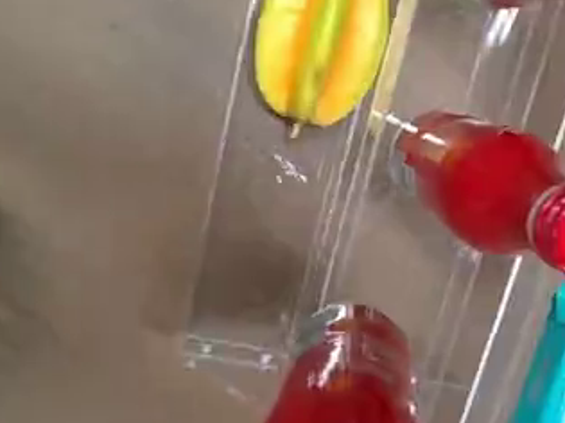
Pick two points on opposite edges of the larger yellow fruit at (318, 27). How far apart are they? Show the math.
True size ≈ 7.0 cm
Edge pixels: (257, 27), (386, 27)
Size in the image = 386 − 257 = 129 px
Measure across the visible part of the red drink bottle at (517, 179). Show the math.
True size ≈ 4.6 cm
Edge pixels: (496, 251), (530, 136)
Size in the image = √((530 − 496)² + (251 − 136)²) = 120 px
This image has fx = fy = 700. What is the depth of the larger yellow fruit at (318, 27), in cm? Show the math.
Distance from the camera = focal length × true size ÷ size in the image = 700 × 7.0 ÷ 129 = 38.0 cm
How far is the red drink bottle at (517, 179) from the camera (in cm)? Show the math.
Distance from the camera = focal length × true size ÷ size in the image = 700 × 4.6 ÷ 120 = 26.8 cm
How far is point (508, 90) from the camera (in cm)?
45.6
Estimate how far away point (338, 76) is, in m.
0.378
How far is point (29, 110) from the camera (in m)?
0.407
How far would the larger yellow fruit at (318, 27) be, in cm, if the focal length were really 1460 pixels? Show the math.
Distance from the camera = focal length × true size ÷ size in the image = 1460 × 7.0 ÷ 129 = 79.2 cm
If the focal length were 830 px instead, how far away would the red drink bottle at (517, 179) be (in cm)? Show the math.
Distance from the camera = focal length × true size ÷ size in the image = 830 × 4.6 ÷ 120 = 31.8 cm
